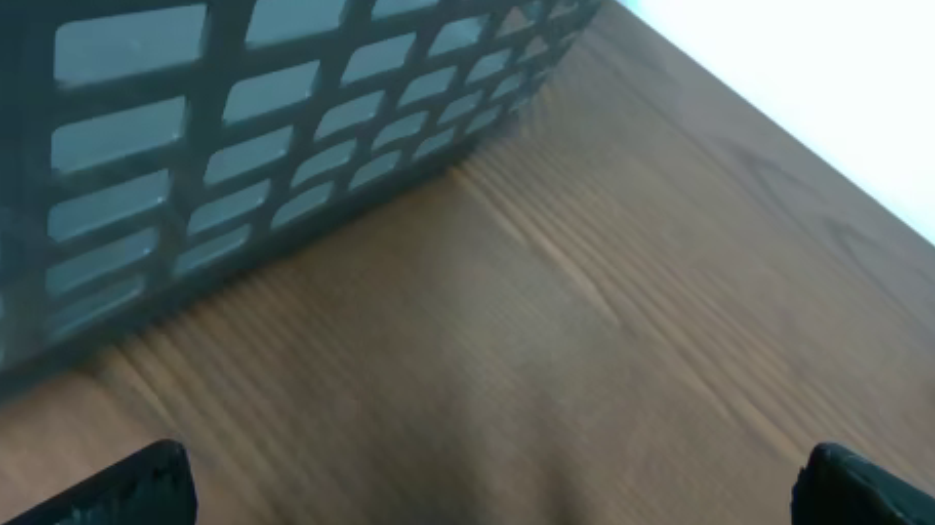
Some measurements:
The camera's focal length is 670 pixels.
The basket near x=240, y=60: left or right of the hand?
Left, as far as I can tell.
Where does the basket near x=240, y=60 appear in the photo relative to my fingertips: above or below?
The basket near x=240, y=60 appears above the fingertips in the photo.
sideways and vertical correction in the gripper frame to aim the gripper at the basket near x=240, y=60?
Shift 5.0 centimeters left and 4.6 centimeters up.
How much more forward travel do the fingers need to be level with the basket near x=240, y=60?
6.7 centimeters or so.
